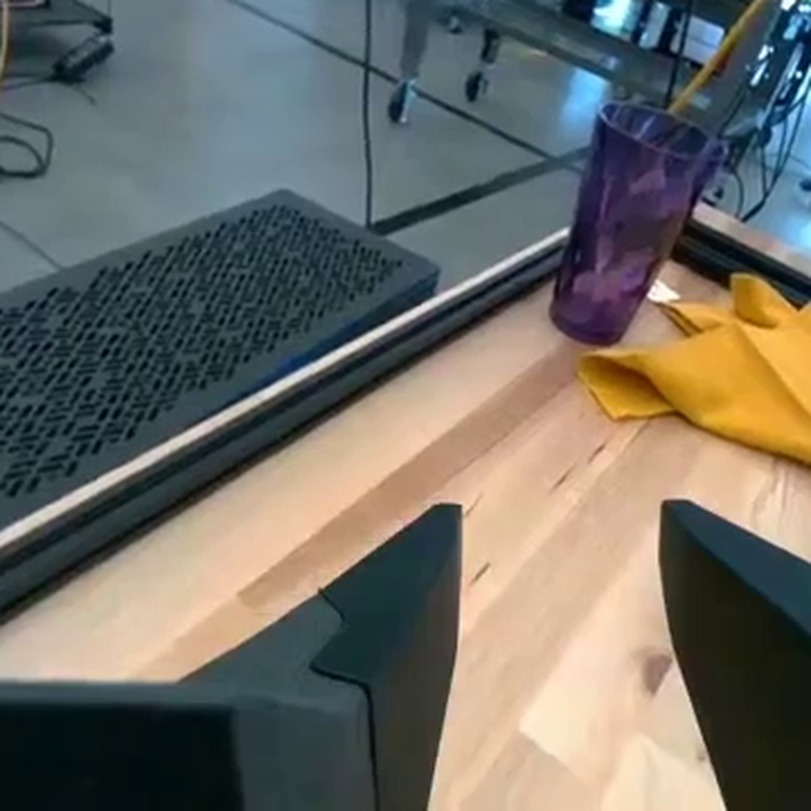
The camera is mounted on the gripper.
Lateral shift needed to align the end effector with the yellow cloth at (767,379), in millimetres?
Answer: 178 mm to the right
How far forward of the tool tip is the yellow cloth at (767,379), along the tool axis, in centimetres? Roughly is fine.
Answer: 40 cm
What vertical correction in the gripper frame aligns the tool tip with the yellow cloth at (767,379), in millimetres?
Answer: 99 mm down
